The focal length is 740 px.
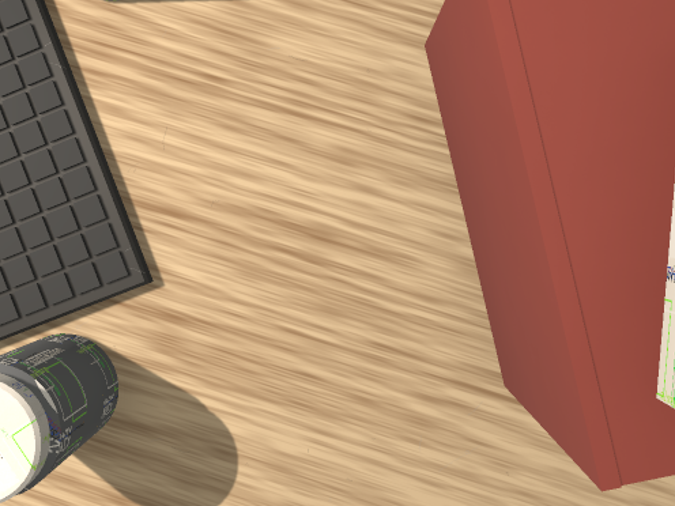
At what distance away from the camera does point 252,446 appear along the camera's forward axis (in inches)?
18.73

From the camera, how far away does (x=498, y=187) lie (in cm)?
34.6

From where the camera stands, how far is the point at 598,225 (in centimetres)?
29.0

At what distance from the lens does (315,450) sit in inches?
18.71

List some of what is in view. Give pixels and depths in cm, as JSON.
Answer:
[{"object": "jar", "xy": [14, 418], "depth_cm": 35.1}]

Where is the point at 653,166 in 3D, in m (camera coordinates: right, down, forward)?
(0.119, -0.033, 0.288)

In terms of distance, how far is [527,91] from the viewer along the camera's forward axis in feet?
0.942

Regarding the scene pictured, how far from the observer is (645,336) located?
0.292 metres

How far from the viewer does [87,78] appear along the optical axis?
465 millimetres

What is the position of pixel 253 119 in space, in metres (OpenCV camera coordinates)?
(-0.053, -0.085, 0.465)

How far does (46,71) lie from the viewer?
1.470 feet

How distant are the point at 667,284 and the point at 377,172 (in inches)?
8.37
